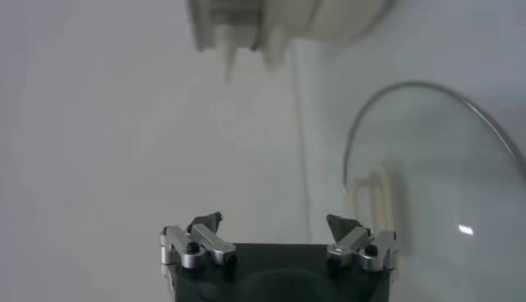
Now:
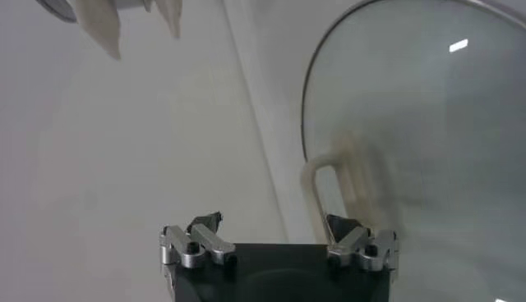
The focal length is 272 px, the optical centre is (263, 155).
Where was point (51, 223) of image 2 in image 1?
[127, 195]
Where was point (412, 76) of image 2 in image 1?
[433, 128]
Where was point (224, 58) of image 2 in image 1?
[281, 80]
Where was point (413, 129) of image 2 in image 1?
[429, 163]
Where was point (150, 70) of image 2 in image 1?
[220, 82]
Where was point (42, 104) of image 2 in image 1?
[135, 100]
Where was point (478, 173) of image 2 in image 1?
[468, 200]
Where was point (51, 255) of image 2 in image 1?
[123, 220]
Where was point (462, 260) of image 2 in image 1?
[453, 261]
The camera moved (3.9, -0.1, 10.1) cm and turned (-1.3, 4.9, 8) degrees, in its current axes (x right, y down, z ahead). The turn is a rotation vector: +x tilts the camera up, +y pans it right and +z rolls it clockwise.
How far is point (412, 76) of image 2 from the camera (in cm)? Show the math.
Match in image 1: (433, 128)
Lens distortion: small
With the camera's turn undone = (433, 128) rotated by (1.3, -4.9, -8) degrees = (397, 102)
Shift in y = 102 - 76 = 26 px
Pixels from centre = 102 - 155 = -53 px
Depth = (focal length · move down - pixels from centre · move ahead) / shift = (272 · (-0.1) - (-53) · 10.1) / 26 = (-27.2 - (-535.3)) / 26 = 508.1 / 26 = 19.5 cm
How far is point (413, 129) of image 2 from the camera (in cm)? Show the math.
Match in image 1: (429, 163)
Lens distortion: small
With the camera's turn undone = (429, 163) rotated by (1.3, -4.9, -8) degrees = (398, 136)
Shift in x = 398 - 413 = -15 px
Pixels from centre = 398 - 263 = 135 px
Depth = (focal length · move right - pixels from centre · move ahead) / shift = (272 · 3.9 - 135 · 10.1) / (-15) = (1060.8 - 1363.5) / (-15) = -302.7 / (-15) = 20.2 cm
